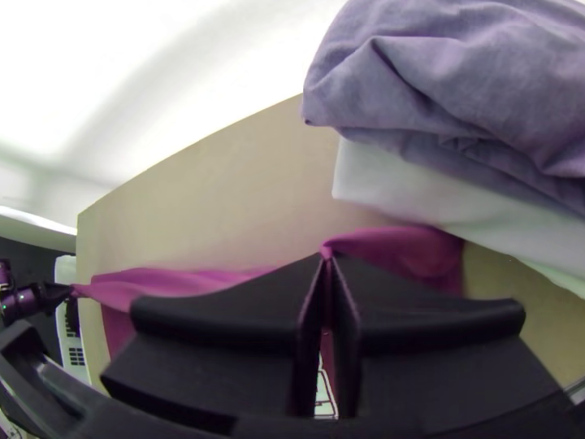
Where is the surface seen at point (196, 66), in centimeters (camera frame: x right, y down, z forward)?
(-14.3, -20.8, 33.4)

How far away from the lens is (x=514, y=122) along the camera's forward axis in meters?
0.091

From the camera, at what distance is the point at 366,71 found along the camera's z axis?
0.125 metres

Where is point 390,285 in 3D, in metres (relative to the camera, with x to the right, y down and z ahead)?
(0.023, 0.016, 0.063)

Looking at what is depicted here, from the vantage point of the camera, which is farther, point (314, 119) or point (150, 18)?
point (150, 18)

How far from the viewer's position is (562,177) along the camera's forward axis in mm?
91

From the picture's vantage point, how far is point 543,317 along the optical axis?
6.49 inches

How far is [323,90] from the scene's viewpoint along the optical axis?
152mm

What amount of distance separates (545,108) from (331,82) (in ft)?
0.383

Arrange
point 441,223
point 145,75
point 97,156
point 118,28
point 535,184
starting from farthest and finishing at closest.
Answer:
point 97,156, point 145,75, point 118,28, point 441,223, point 535,184

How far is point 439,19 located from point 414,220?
4.88 inches

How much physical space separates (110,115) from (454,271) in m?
0.552

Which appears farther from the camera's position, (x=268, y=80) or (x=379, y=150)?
(x=268, y=80)

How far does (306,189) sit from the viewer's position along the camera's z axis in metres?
0.303

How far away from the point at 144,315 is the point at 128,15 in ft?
1.192

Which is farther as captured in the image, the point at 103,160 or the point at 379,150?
the point at 103,160

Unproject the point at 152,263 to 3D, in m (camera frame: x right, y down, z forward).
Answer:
(-0.237, 0.079, 0.425)

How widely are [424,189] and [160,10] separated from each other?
1.121 ft

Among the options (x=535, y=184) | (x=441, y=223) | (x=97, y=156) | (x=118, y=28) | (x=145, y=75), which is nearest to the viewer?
(x=535, y=184)

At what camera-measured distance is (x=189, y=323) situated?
41 millimetres

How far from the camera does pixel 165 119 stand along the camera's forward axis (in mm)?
431

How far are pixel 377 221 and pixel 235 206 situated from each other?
17.9cm

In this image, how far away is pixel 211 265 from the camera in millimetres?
356
